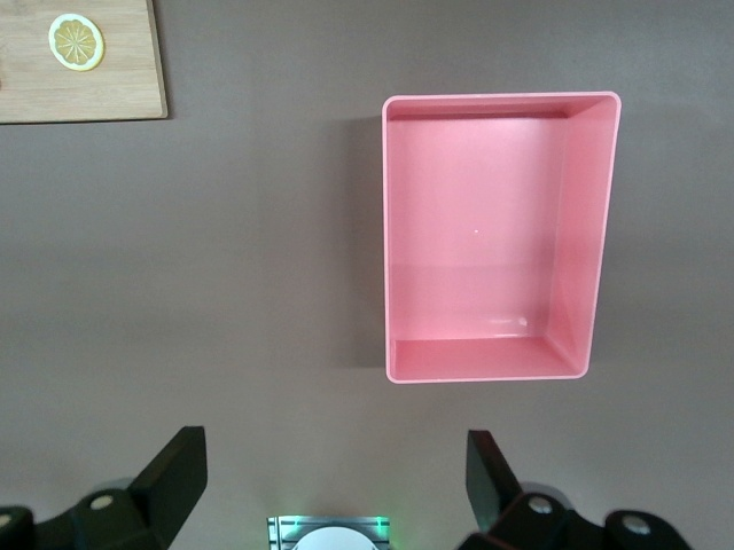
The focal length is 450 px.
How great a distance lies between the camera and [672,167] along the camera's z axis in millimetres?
555

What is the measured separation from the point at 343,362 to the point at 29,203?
0.46 metres

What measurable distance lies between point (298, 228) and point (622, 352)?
485 millimetres

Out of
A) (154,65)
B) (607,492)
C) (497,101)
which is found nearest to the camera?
(497,101)

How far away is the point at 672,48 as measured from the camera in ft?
1.69

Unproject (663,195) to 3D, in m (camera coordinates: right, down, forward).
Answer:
(0.377, -0.105, 0.564)

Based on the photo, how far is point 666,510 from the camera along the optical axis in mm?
707

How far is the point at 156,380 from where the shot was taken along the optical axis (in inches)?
25.19

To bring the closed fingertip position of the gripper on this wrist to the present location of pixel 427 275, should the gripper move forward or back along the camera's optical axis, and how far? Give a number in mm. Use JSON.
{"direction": "forward", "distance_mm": 430}

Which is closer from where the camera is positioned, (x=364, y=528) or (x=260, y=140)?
(x=260, y=140)

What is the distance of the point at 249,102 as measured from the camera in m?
0.53

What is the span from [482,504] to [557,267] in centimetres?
51.0

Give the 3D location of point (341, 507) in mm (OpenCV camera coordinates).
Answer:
(-46, 368, 705)

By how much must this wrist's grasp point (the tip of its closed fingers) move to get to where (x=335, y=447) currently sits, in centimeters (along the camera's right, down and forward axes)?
(-4.1, 20.0, 50.9)

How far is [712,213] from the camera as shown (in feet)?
1.87

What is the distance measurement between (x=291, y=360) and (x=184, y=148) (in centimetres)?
31.4

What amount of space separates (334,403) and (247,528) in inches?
10.92

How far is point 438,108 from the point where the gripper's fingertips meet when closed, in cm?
41.1

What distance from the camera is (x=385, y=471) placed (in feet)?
2.25

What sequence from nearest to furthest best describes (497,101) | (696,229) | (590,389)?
(497,101) < (696,229) < (590,389)

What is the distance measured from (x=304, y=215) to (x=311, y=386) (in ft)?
0.81

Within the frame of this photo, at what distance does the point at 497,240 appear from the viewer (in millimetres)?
580

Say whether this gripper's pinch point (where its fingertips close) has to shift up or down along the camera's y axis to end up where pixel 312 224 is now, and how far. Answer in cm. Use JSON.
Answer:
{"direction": "up", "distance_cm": 12.8}

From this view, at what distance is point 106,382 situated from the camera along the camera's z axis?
64.1 cm

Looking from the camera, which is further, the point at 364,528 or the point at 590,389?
the point at 364,528

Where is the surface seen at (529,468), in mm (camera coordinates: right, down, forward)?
(247, 297, 683)

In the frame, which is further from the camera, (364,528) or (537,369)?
(364,528)
